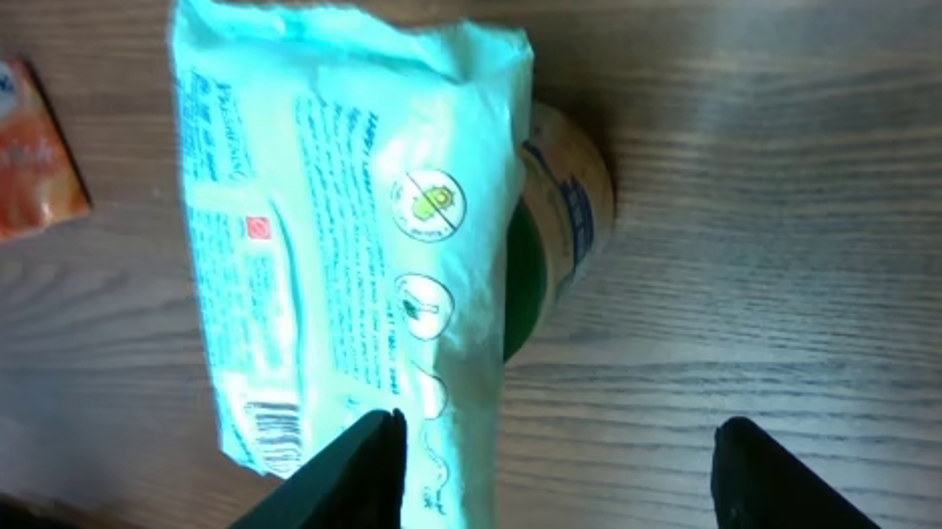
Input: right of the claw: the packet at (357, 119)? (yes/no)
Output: no
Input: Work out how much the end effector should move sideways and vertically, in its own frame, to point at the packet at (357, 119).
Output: 35 mm to the left, 39 mm up
